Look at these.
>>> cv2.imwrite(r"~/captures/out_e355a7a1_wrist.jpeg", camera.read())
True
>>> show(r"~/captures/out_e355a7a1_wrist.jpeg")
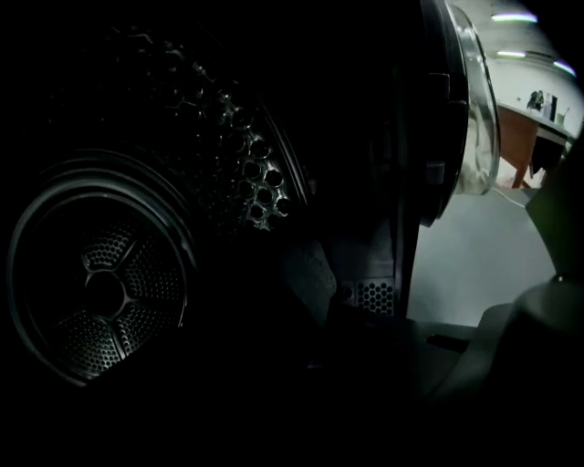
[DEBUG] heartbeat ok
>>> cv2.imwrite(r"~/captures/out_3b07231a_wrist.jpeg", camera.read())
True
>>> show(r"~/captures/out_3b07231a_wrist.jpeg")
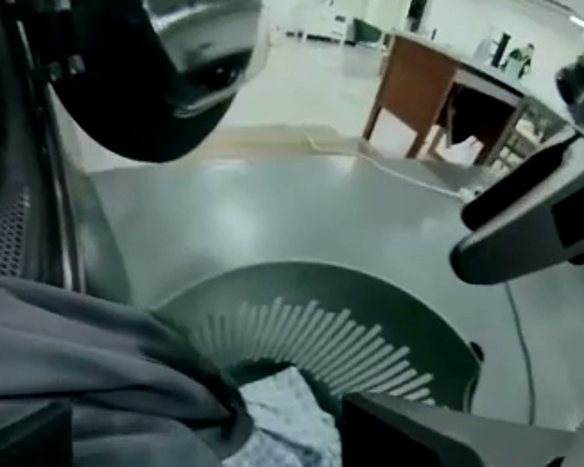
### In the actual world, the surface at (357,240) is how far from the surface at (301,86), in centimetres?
about 243cm

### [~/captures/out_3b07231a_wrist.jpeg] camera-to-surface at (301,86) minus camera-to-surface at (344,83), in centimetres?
about -51cm

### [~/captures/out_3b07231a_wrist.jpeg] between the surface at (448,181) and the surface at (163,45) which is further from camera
the surface at (448,181)

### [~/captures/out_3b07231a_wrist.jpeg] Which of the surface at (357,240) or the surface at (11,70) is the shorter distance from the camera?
the surface at (11,70)

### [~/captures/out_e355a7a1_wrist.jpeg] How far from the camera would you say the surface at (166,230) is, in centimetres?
about 27cm

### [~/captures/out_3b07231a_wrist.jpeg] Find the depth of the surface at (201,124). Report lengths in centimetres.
about 45cm

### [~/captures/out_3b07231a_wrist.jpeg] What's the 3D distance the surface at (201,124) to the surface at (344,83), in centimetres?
about 325cm

